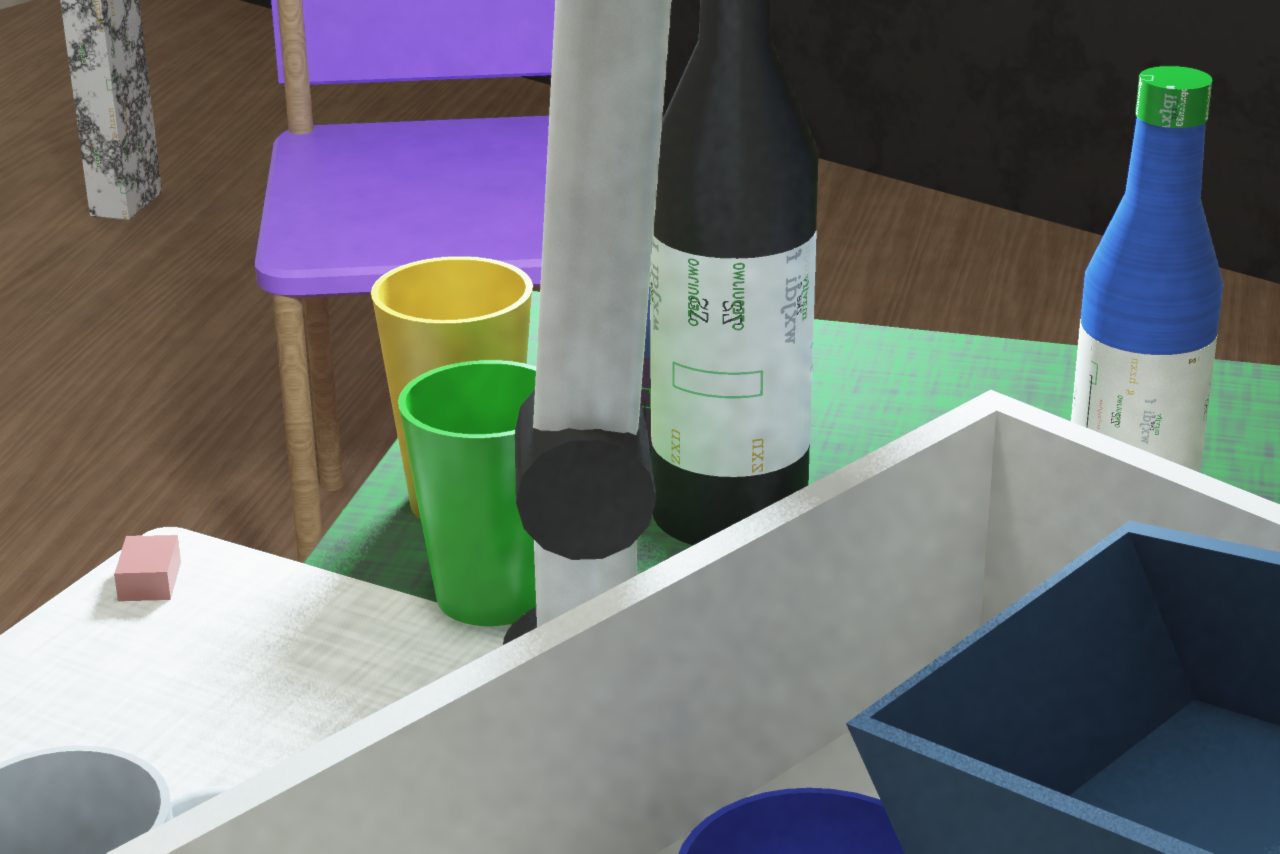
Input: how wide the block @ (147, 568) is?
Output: 1 inch
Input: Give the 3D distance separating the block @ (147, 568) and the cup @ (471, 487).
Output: 7 inches
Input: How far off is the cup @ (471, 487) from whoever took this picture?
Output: 37 inches
